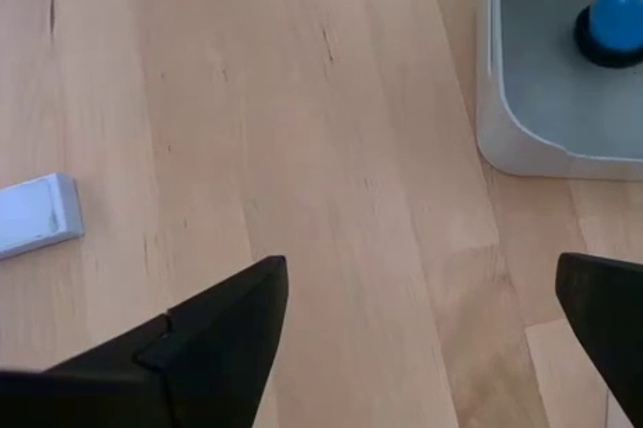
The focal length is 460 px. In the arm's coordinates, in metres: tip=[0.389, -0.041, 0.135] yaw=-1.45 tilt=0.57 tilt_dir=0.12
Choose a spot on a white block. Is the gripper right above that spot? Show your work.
White block: at (23, 216)
Going straight down, the gripper lands at: (405, 290)
Gap right in the image ≈ -0.207 m
Gap up in the image ≈ 0.037 m
Image right, in the arm's axes = (cos(yaw), sin(yaw)) = (cos(-1.45), sin(-1.45)) = (0.121, -0.993)
Image up, in the arm's axes = (-sin(yaw), cos(yaw)) = (0.993, 0.121)
Move = gap right × image right + gap up × image up = -0.207 × (0.121, -0.993) + 0.037 × (0.993, 0.121) = (0.012, 0.210) m
New position = tip + move = (0.389, -0.041) + (0.012, 0.210) = (0.401, 0.169) m
Length of the move = √(0.012² + 0.210²) = 0.210 m
Lined up (within 0.02 m)? 0.210 ≥ 0.02, so no
